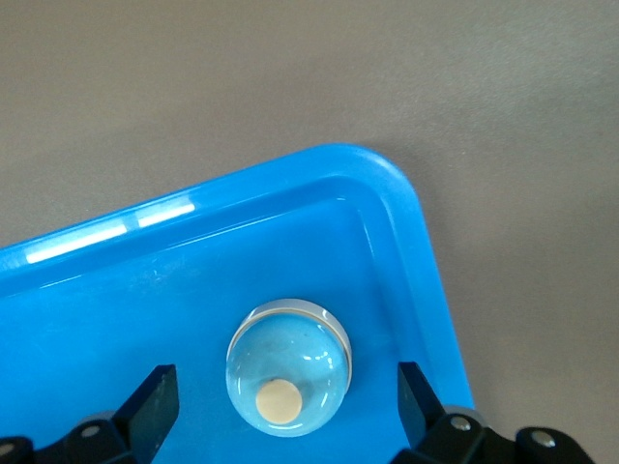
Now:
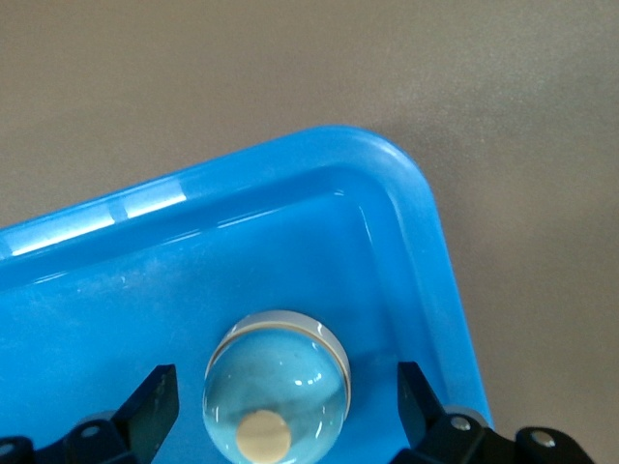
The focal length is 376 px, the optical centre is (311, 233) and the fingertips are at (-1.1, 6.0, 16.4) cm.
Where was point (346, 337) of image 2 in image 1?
[347, 321]
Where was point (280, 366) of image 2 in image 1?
[292, 343]
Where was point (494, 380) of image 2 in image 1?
[474, 359]
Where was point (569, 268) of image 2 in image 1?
[538, 261]
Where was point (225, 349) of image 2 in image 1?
[245, 331]
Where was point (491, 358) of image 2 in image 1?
[472, 340]
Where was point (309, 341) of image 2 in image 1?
[315, 324]
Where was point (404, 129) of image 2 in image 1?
[397, 143]
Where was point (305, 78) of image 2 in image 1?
[311, 100]
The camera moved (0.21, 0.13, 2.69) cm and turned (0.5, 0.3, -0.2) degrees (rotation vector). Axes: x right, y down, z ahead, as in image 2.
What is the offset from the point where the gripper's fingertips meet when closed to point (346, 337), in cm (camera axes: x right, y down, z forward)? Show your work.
Match in image 1: (347, 321)
Lens distortion: small, but the parallax is too slight for a reliable depth
Estimated depth: about 16.6 cm
Right of the camera = (x - centre x) * depth / focal length = (346 - 311) * 16.6 / 376 = 1.5 cm
Down from the camera = (y - centre y) * depth / focal length = (337 - 233) * 16.6 / 376 = 4.6 cm
From the fingertips = (right, down, depth) - fingertips = (1.5, 4.6, 16.6) - (-1.1, 6.0, 16.4) = (2.6, -1.4, 0.2) cm
Would the fingertips close on that exact spot? maybe
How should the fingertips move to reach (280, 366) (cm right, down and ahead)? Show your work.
Match in image 1: (292, 343)
Lens distortion: small
Without the rotation = (292, 343) rotated by (-0.5, -0.3, 0.2) degrees = (290, 347)
Shift in y = 347 - 366 = -19 px
Pixels from centre = 347 - 233 = 114 px
Depth = (focal length * move down - pixels from centre * move ahead) / shift = (376 * 0.13 - 114 * 2.69) / (-19) = (48.88 - 306.66) / (-19) = -257.78 / (-19) = 13.6 cm
Right of the camera = (x - centre x) * depth / focal length = (280 - 311) * 13.6 / 376 = -1.1 cm
Down from the camera = (y - centre y) * depth / focal length = (366 - 233) * 13.6 / 376 = 4.8 cm
From the fingertips = (right, down, depth) - fingertips = (-1.1, 4.8, 13.6) - (-1.1, 6.0, 16.4) = (0.0, -1.2, -2.8) cm
Would the fingertips close on that exact spot? maybe
